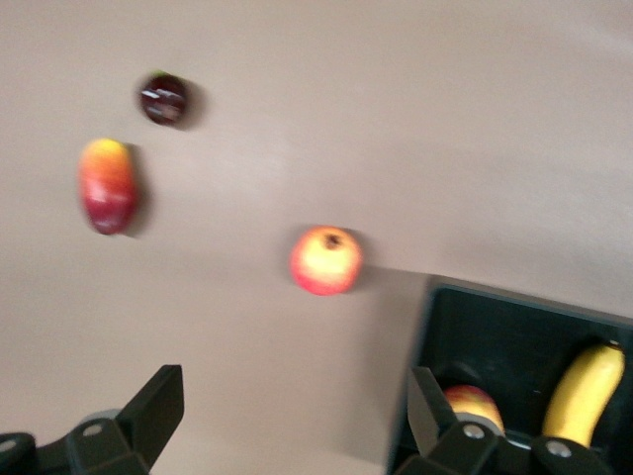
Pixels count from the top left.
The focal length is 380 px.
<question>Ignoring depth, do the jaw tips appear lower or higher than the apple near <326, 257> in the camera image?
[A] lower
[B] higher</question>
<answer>[A]</answer>
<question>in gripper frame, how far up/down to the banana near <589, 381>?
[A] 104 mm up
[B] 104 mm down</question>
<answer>[B]</answer>
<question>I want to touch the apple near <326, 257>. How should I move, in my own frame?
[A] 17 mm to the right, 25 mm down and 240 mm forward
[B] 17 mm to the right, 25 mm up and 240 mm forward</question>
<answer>[B]</answer>
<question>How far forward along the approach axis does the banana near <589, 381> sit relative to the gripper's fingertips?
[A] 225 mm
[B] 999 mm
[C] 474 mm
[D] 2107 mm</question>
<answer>[A]</answer>
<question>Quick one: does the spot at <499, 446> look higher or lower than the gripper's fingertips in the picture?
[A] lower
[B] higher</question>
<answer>[A]</answer>
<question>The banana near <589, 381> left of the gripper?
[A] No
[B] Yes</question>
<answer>[A]</answer>
